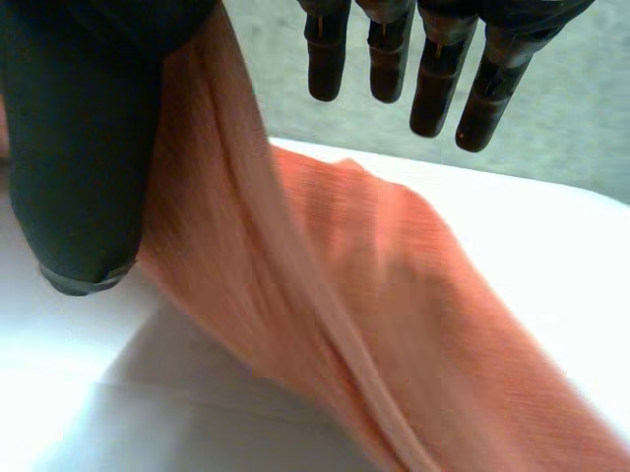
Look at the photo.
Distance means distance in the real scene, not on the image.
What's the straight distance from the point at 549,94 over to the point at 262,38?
around 43.2 cm
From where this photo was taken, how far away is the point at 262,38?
around 57.5 cm
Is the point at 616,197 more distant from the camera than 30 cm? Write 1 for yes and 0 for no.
1
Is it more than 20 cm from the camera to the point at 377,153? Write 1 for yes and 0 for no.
1
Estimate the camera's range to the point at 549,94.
around 56.4 cm
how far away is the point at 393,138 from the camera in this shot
around 60.8 cm
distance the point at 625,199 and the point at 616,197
around 1.5 cm
